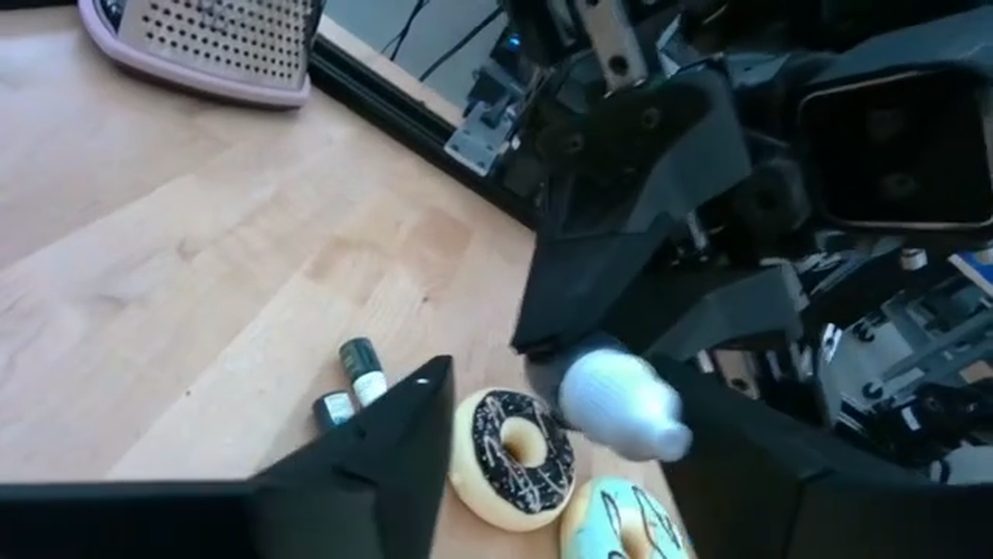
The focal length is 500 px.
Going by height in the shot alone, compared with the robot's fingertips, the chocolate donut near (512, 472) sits lower.
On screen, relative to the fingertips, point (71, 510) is lower.
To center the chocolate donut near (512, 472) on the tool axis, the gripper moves 0 in to the left and 5 in down.
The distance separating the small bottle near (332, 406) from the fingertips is 7 in.
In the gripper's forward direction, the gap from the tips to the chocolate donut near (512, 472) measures 5 in.
